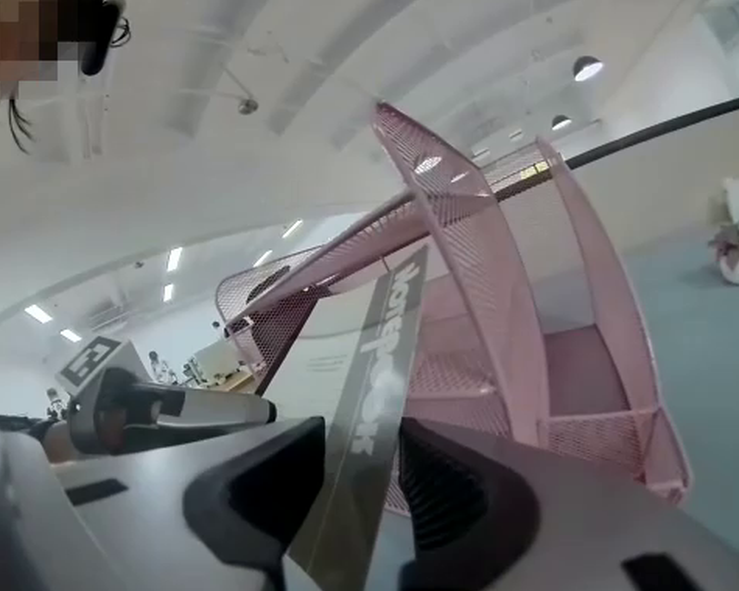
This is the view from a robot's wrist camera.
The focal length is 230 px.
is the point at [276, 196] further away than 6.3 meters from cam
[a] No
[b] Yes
a
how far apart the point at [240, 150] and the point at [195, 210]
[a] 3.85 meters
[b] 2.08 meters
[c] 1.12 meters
c
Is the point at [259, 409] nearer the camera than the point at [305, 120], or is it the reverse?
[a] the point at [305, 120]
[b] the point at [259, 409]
b
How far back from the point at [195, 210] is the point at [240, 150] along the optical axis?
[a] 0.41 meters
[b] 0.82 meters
a
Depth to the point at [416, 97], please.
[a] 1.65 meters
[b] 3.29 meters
b
